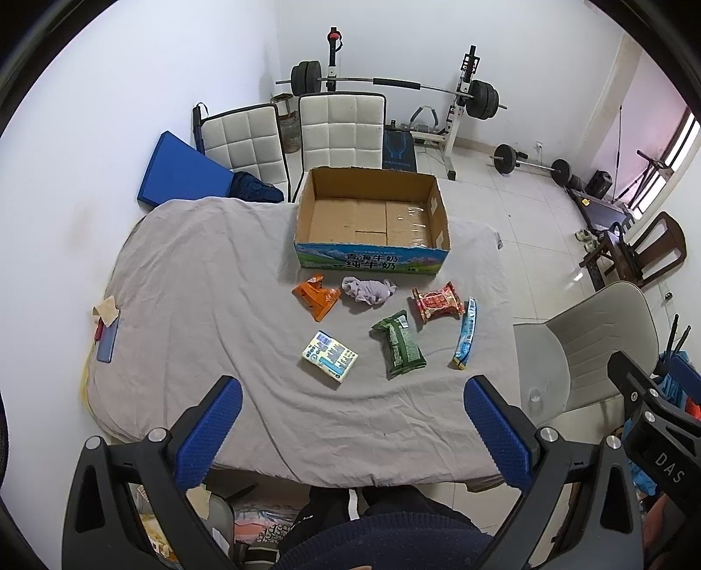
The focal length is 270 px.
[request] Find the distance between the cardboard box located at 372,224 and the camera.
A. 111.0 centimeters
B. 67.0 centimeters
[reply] B.
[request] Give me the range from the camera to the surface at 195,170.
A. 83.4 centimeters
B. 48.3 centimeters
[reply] A.
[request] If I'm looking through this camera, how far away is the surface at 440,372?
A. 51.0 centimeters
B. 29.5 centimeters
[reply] A.
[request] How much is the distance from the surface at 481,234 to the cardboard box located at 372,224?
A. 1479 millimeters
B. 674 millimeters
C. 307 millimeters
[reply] C.
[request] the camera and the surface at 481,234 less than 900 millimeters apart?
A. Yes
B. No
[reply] A.
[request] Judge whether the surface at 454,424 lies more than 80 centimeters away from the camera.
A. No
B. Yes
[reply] A.
